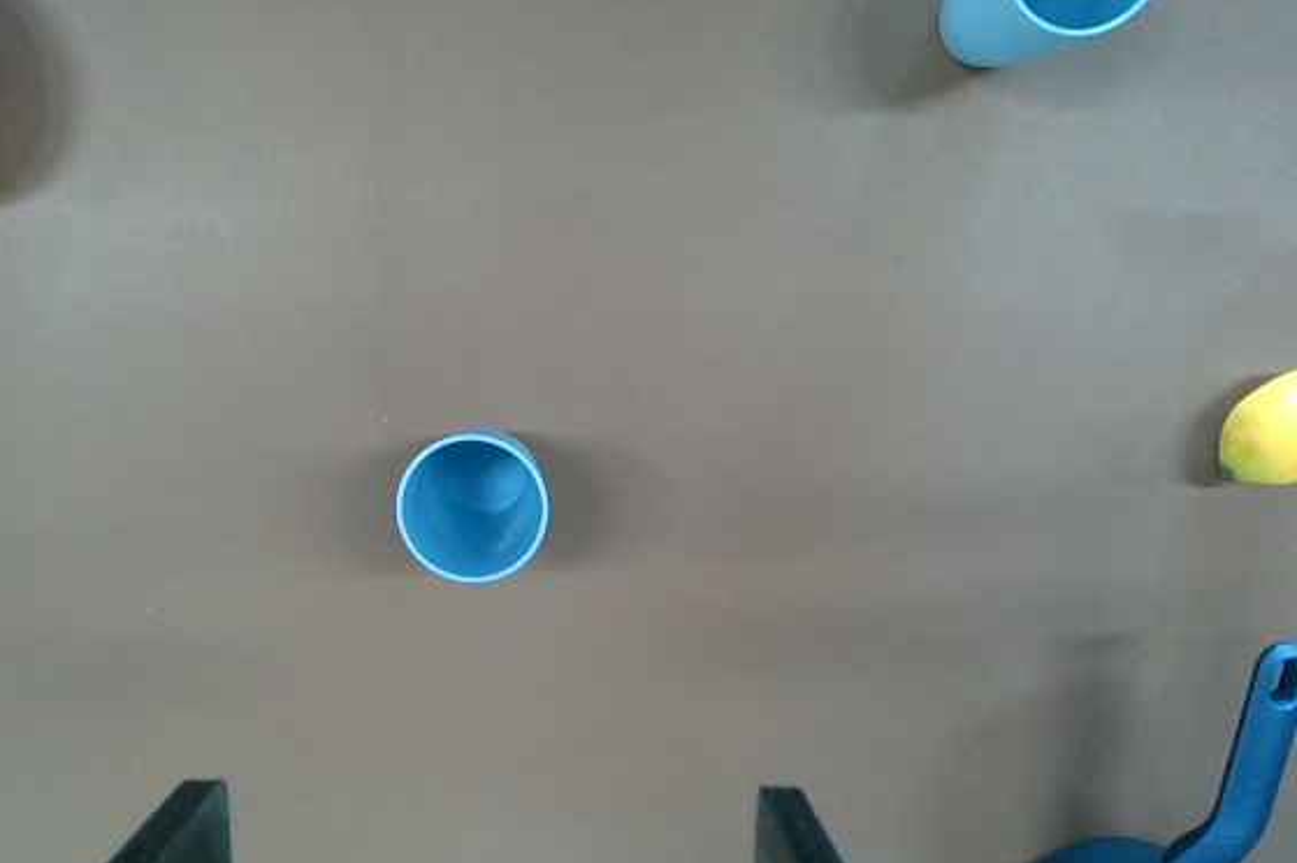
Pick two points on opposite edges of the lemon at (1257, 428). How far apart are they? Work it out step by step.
Physical size ≈ 5.7 cm
Edges: (1257, 388), (1257, 483)
Size in pixels = 483 - 388 = 95 px
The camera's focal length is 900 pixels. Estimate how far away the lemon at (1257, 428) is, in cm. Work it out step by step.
Depth = focal length * physical size / size in pixels = 900 * 5.7 / 95 = 54.0 cm
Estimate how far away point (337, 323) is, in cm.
55.0
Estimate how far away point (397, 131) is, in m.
0.529
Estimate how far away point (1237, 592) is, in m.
0.585
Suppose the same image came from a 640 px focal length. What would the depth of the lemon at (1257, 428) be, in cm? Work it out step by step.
Depth = focal length * physical size / size in pixels = 640 * 5.7 / 95 = 38.4 cm
